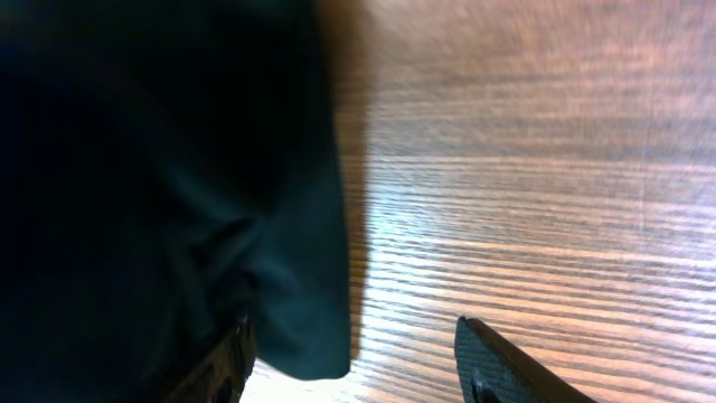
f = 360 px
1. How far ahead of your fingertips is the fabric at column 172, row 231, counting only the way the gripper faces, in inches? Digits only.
3.4
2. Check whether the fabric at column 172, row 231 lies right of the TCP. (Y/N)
N
